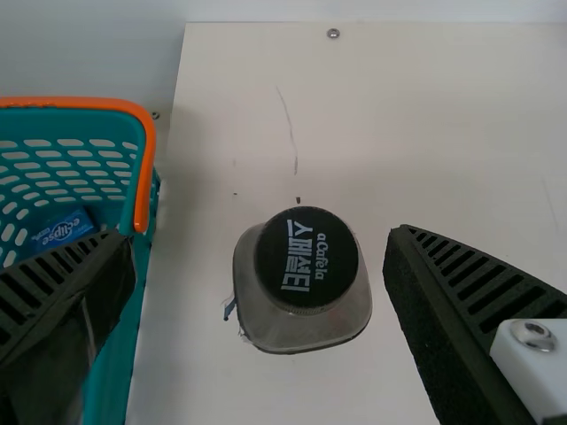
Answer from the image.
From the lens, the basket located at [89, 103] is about 30.1 cm away.
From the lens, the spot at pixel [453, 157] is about 33.2 cm away.
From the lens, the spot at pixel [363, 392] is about 25.8 cm away.
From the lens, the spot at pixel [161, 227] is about 30.7 cm away.
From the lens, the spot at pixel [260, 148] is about 33.6 cm away.
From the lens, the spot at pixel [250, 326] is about 14.9 cm away.
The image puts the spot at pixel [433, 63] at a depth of 37.4 cm.
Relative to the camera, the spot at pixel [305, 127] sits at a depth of 34.5 cm.
